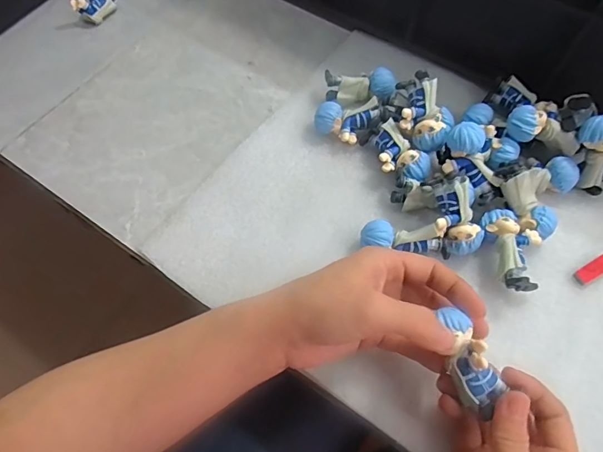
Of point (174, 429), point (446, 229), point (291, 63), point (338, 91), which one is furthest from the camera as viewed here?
point (291, 63)

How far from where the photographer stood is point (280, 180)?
37.3cm

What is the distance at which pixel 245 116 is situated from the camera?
1.363 feet

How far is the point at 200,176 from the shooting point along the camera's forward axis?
0.378 m

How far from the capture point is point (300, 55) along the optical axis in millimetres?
450

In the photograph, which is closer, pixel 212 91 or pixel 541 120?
pixel 541 120

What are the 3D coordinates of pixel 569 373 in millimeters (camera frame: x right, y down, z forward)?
(184, 101, 304)

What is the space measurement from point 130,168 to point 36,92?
132 mm

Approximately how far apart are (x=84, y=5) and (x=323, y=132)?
0.936 feet

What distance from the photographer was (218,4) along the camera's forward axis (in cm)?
49.2

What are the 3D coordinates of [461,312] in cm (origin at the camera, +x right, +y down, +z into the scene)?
(9.5, 5.1, 26.2)

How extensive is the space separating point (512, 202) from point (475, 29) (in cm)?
18.1

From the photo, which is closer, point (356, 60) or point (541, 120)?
point (541, 120)

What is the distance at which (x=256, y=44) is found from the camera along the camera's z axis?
45.8 cm

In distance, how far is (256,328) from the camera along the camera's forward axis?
245mm

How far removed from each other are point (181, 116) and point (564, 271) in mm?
348

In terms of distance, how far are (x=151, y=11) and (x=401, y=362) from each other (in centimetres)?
44.0

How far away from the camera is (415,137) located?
35.9 centimetres

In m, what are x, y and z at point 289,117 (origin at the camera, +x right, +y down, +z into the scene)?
(-0.011, -0.099, 0.406)

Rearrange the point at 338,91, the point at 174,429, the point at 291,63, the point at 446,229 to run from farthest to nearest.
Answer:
1. the point at 291,63
2. the point at 338,91
3. the point at 446,229
4. the point at 174,429

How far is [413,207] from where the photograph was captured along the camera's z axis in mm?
354

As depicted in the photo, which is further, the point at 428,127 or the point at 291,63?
the point at 291,63

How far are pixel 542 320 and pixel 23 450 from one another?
13.28 inches
